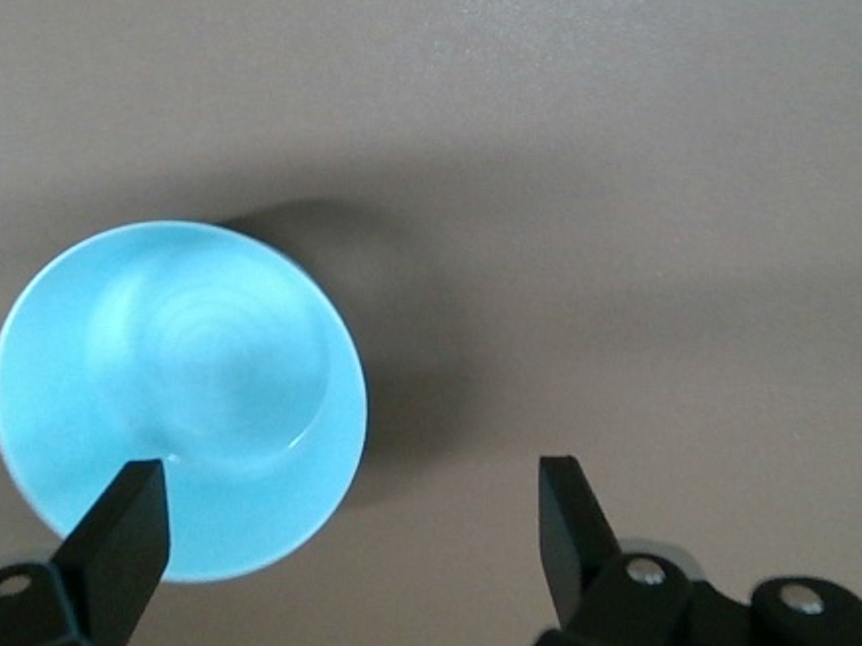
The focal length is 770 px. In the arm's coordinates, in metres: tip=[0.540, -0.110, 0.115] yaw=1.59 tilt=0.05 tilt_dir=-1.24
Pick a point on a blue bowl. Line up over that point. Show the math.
Blue bowl: pixel (171, 340)
Going straight down, the gripper lands at: (387, 329)
Gap right in the picture ≈ -0.079 m
Gap up in the picture ≈ -0.003 m
Picture right, in the arm's axes = (cos(yaw), sin(yaw)) = (cos(1.59), sin(1.59)) = (-0.019, 1.000)
Picture up, in the arm's axes = (-sin(yaw), cos(yaw)) = (-1.000, -0.019)
Move = gap right × picture right + gap up × picture up = -0.079 × (-0.019, 1.000) + (-0.003) × (-1.000, -0.019) = (0.005, -0.079) m
Target = tip + move = (0.540, -0.110) + (0.005, -0.079) = (0.545, -0.189) m
Distance to move = √(0.005² + (-0.079)²) = 0.079 m
Lined up to begin with (within 0.02 m)? 0.079 ≥ 0.02, so no
